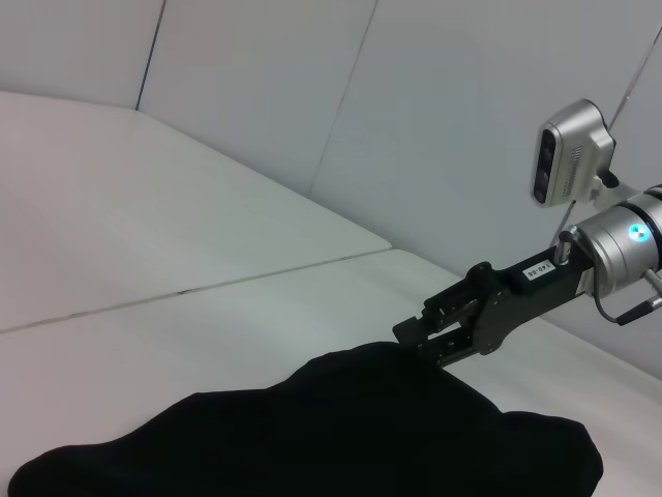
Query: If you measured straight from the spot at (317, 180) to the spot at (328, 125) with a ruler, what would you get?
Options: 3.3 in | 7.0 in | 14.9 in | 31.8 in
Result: 3.3 in
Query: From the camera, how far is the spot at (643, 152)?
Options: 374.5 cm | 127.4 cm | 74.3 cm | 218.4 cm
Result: 74.3 cm
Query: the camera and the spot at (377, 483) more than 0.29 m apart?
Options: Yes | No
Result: Yes
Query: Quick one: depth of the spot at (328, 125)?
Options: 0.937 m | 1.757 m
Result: 0.937 m
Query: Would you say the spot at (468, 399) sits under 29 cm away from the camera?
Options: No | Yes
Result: No
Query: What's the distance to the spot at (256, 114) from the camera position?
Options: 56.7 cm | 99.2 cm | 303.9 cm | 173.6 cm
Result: 99.2 cm
